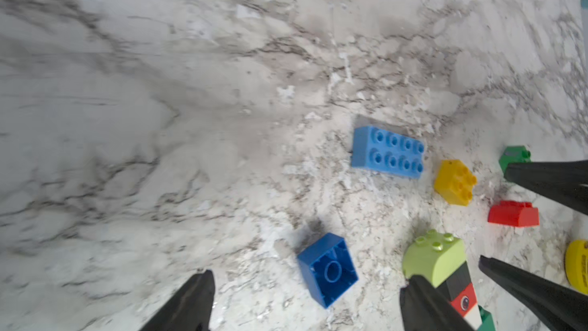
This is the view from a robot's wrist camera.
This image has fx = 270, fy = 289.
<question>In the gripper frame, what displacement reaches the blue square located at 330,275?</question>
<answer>0.7 inches to the right, then 3.3 inches down, then 2.6 inches forward</answer>
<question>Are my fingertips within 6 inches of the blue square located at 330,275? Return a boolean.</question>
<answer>True</answer>
